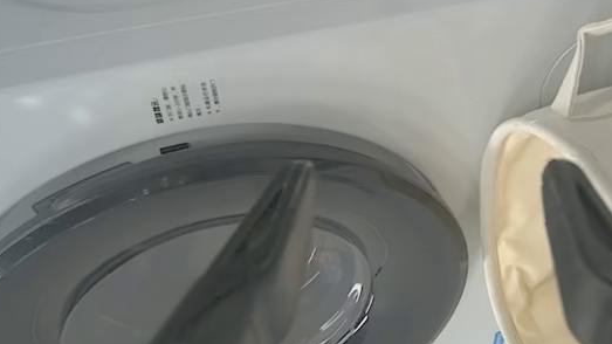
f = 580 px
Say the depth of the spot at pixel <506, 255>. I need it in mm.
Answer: 660 millimetres.
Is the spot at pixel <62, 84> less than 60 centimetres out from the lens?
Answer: Yes.
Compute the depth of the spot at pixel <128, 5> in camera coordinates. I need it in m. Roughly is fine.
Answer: Close to 0.52 metres.
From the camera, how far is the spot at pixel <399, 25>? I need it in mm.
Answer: Around 479 millimetres.
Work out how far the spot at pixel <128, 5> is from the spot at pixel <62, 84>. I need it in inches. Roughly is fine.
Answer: I'd say 4 inches.
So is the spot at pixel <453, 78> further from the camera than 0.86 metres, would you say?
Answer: No.
